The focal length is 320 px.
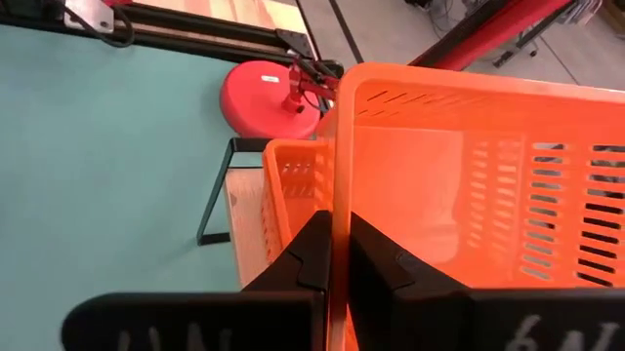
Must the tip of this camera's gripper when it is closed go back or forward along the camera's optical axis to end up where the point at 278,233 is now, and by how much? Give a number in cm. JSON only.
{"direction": "forward", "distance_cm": 5.5}

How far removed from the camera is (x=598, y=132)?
15.2cm

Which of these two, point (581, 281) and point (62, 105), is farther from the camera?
point (62, 105)

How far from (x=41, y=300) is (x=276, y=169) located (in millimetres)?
245

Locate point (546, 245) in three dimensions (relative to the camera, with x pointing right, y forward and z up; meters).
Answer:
(0.140, 0.188, -0.042)

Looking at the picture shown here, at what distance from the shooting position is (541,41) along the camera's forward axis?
10.573 ft

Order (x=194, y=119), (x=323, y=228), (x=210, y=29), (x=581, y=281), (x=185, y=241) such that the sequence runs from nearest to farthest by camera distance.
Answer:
1. (x=323, y=228)
2. (x=581, y=281)
3. (x=185, y=241)
4. (x=194, y=119)
5. (x=210, y=29)

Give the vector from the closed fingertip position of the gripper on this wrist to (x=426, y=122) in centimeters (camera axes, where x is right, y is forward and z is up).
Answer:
(5.0, 5.9, 4.6)

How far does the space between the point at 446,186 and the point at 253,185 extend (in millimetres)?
128

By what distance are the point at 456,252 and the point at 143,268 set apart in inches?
10.76

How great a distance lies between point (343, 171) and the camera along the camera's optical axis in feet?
0.284

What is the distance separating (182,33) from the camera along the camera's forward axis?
0.448m

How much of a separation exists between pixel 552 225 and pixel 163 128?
38.1cm

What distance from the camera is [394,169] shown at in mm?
189

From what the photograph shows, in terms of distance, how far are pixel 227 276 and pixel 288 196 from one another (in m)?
0.181

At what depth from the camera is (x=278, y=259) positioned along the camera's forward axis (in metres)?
0.072

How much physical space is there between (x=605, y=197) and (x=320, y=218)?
169 millimetres

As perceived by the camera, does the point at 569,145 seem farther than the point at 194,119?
No

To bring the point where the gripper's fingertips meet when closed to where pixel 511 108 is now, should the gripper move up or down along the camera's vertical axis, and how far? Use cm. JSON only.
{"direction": "up", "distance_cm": 4.5}

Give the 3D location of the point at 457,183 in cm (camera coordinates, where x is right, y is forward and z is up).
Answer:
(9.2, 20.0, -0.5)

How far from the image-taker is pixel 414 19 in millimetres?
2623

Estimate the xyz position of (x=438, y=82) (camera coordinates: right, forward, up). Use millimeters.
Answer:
(37, 93, 27)

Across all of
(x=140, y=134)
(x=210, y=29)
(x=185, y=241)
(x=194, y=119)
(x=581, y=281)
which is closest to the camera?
(x=581, y=281)

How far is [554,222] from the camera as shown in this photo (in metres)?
0.185

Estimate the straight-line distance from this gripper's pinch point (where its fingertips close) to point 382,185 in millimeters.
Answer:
85

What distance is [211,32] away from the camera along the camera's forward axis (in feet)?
1.544

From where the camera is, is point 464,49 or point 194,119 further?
point 194,119
